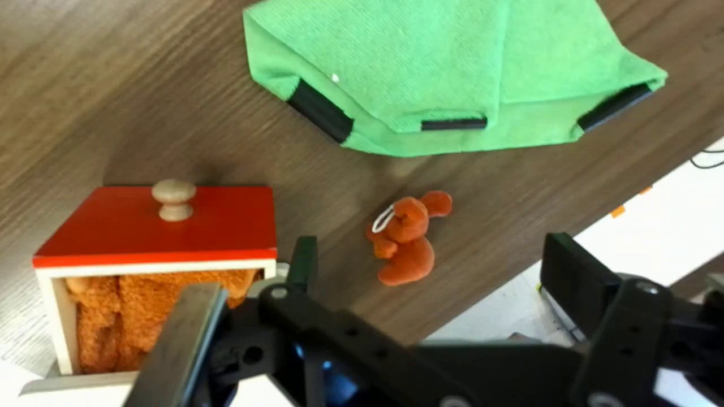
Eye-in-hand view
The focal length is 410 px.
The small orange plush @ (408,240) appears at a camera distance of 31 centimetres.
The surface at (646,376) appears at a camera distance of 8 centimetres.
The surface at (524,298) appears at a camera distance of 131 centimetres.
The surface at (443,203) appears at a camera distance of 32 centimetres.
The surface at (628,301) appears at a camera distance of 10 centimetres.
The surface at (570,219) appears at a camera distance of 37 centimetres.
